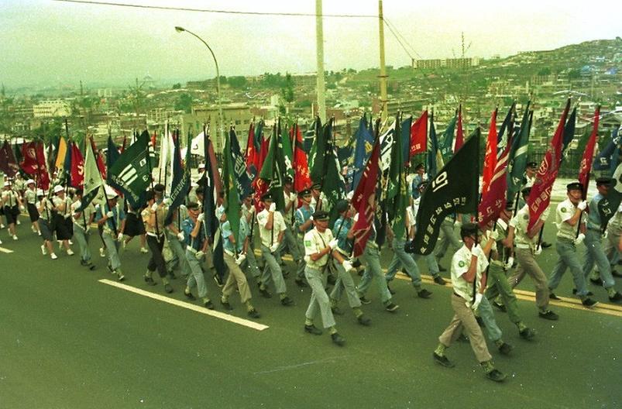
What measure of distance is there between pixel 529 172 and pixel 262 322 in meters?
6.54

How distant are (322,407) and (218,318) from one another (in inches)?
126

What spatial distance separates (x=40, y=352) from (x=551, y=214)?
40.8 ft

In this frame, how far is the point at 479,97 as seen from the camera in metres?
22.6

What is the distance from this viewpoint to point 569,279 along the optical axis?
9516mm

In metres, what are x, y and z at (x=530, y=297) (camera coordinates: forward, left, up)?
(8.77, -3.35, -1.41)

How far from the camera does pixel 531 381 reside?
240 inches

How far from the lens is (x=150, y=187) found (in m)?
10.9

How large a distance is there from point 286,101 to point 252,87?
1082 centimetres

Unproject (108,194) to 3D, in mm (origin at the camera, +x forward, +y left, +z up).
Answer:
(12078, 4253, 220)

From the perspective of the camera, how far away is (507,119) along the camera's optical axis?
33.0 feet

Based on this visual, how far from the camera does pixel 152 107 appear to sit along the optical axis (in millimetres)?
37531

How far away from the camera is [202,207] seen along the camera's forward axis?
952 centimetres

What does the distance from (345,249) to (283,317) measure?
136cm

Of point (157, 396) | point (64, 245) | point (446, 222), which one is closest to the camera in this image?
point (157, 396)

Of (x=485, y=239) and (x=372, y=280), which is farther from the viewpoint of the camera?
(x=372, y=280)

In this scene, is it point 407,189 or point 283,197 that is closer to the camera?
point 407,189

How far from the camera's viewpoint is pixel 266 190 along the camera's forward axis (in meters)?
10.7

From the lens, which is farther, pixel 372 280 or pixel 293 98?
pixel 293 98

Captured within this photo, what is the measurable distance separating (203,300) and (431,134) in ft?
21.0

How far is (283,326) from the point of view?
8180mm

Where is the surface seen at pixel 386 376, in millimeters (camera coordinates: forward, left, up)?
(6438, -851, -1924)

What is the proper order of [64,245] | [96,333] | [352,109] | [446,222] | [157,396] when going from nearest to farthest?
[157,396]
[96,333]
[446,222]
[64,245]
[352,109]
